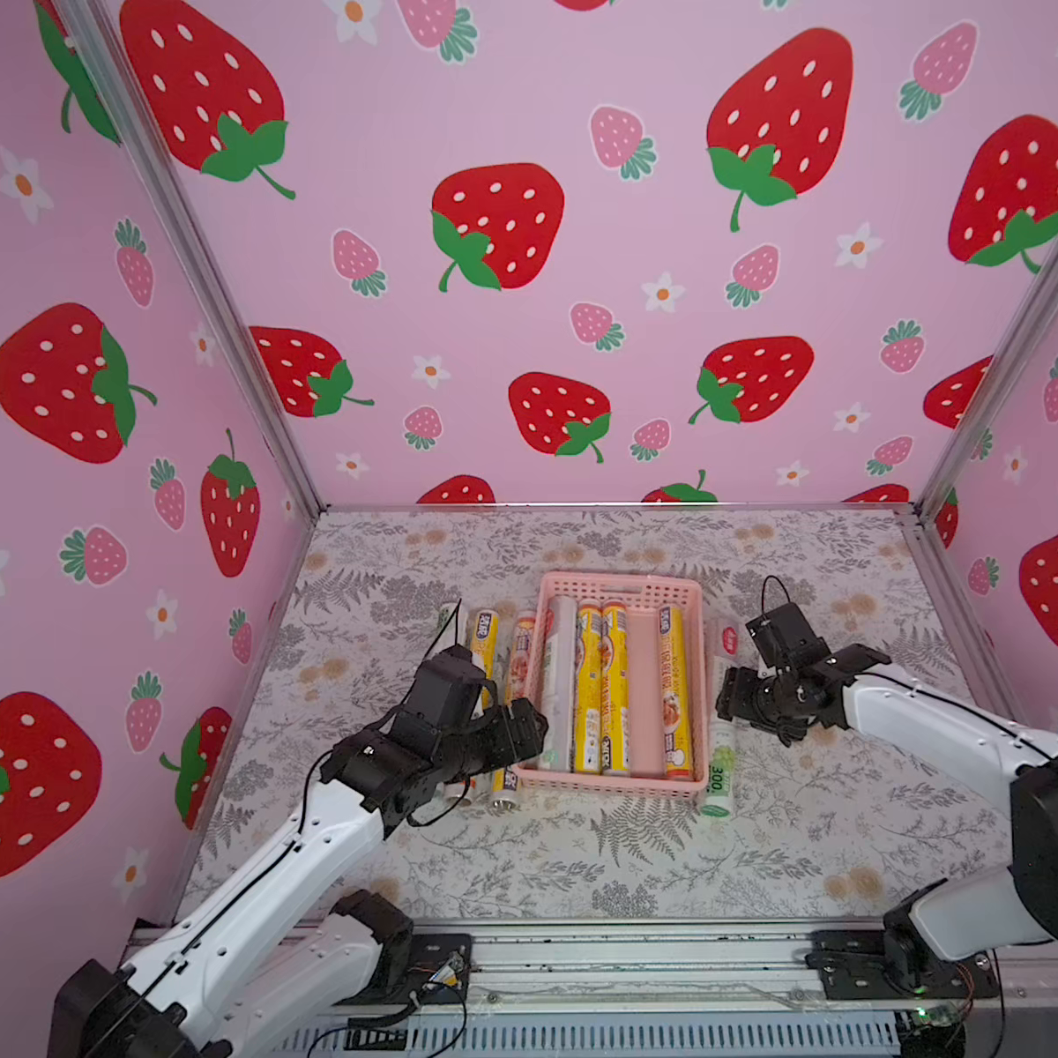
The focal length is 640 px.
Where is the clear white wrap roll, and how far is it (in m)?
(562, 616), 1.035 m
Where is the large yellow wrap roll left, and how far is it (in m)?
(506, 785), 0.862 m
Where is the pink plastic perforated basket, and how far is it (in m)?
(533, 782), 0.868 m
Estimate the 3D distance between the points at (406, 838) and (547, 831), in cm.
18.7
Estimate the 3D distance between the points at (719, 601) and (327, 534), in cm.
72.5
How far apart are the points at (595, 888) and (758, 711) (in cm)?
30.4
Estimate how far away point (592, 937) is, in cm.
78.6
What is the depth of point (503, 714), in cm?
70.8
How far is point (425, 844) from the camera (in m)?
0.853
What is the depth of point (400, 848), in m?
0.846
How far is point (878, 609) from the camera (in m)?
1.088
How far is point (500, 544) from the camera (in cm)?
118.8
